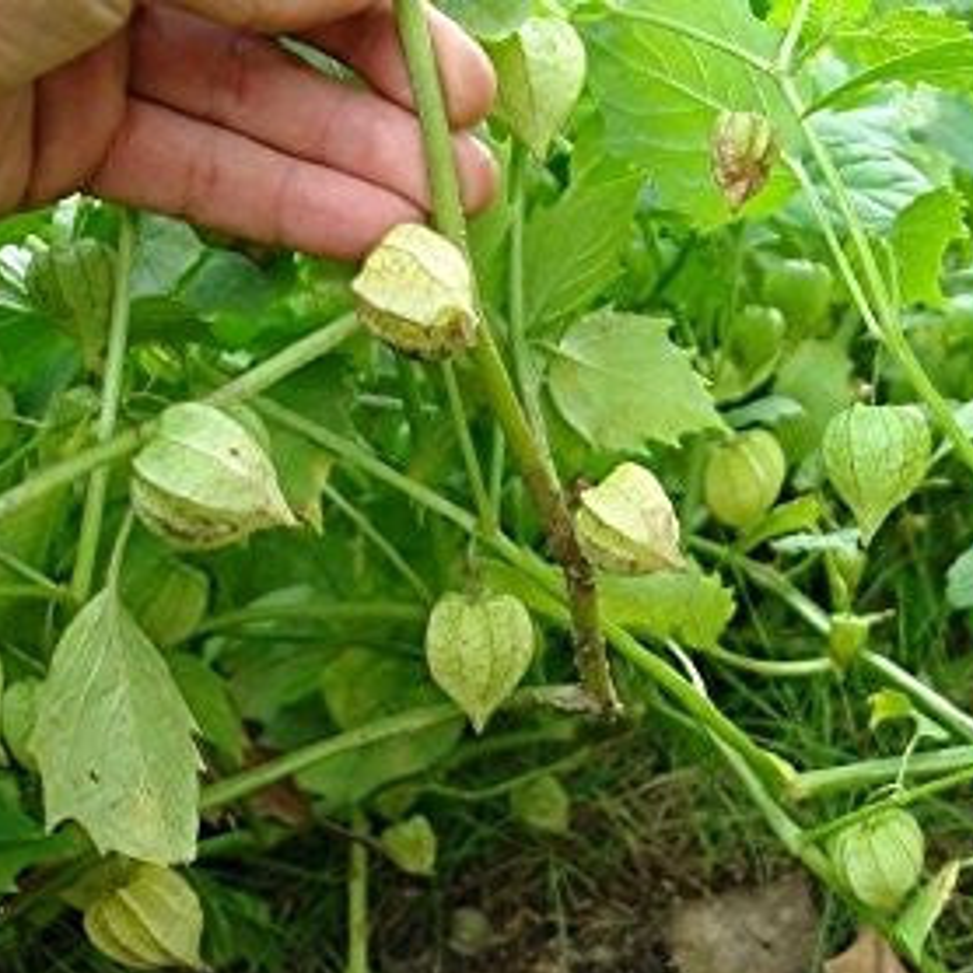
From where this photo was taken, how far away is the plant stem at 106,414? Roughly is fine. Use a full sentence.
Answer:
The distance between the camera and the plant stem at 106,414 comes out to 70 centimeters.
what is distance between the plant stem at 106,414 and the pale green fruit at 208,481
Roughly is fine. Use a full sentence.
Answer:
The distance of the plant stem at 106,414 from the pale green fruit at 208,481 is about 3 centimeters.
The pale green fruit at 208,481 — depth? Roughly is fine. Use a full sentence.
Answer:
The z-distance from the camera to the pale green fruit at 208,481 is 69 centimeters.
